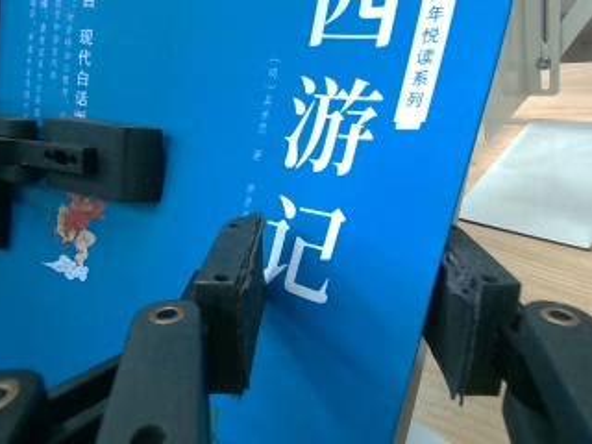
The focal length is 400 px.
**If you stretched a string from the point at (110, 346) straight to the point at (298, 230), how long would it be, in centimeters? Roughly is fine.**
9

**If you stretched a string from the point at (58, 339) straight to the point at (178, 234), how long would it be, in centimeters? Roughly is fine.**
8

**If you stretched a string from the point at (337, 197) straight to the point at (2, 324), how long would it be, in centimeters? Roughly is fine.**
16

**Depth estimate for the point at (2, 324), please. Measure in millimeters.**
172

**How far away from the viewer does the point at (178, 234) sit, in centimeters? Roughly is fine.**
12

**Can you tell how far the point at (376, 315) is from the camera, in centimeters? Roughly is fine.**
9

